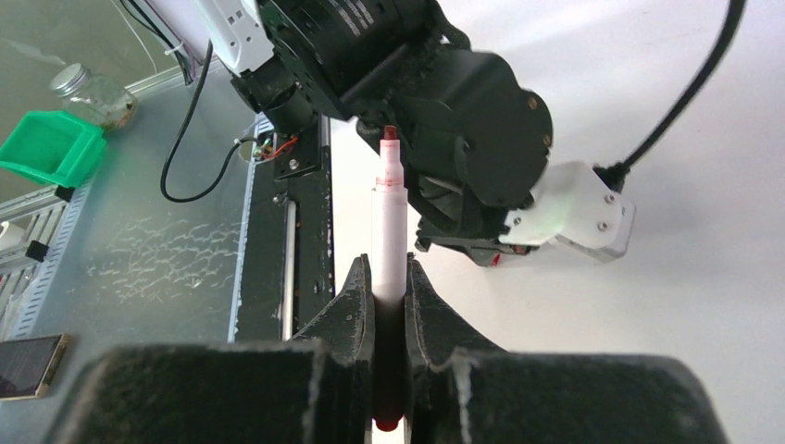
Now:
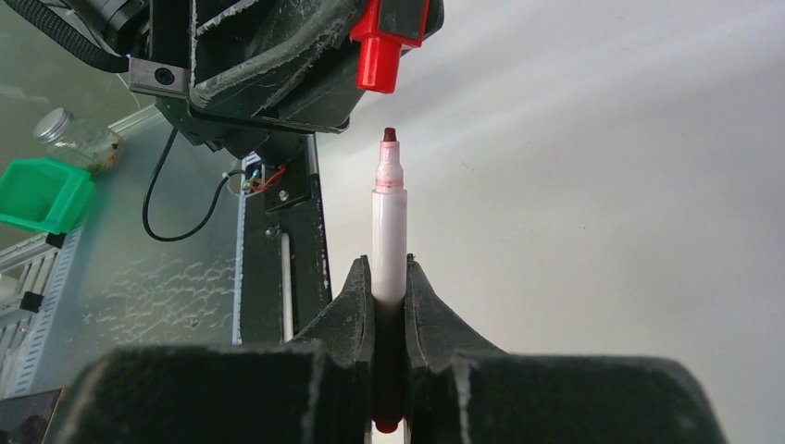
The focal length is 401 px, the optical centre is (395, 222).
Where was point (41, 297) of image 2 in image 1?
[46, 247]
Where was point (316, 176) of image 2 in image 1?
[327, 148]
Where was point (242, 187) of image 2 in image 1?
[252, 154]
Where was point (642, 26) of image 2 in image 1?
[667, 23]
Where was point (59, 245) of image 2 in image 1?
[68, 199]
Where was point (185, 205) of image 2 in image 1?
[195, 168]
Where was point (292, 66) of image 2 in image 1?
moved
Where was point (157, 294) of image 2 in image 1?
[161, 252]
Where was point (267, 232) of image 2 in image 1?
[275, 199]
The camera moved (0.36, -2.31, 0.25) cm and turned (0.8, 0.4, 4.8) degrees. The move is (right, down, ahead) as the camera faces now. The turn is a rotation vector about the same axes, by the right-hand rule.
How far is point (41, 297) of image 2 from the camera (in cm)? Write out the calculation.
Same point in image 1: (46, 247)
Lens distortion: small
Without the rotation = (46, 247) rotated by (-0.8, -0.4, -4.8) degrees = (44, 282)
Disparity in y = 282 − 297 = -15 px
Pixels from centre = 282 − 222 = 60 px
Depth = (focal length × move down − pixels from centre × move ahead) / disparity = (401 × (-2.31) − 60 × 0.25) / (-15) = (-926.31 − 15) / (-15) = -941.31 / (-15) = 62.8 cm
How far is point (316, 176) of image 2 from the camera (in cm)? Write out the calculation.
Same point in image 1: (327, 148)
Lens distortion: small
Without the rotation = (327, 148) rotated by (-0.8, -0.4, -4.8) degrees = (319, 160)
Disparity in y = 160 − 176 = -16 px
Pixels from centre = 160 − 222 = -62 px
Depth = (focal length × move down − pixels from centre × move ahead) / disparity = (401 × (-2.31) − (-62) × 0.25) / (-16) = (-926.31 − (-15.5)) / (-16) = -910.81 / (-16) = 56.9 cm
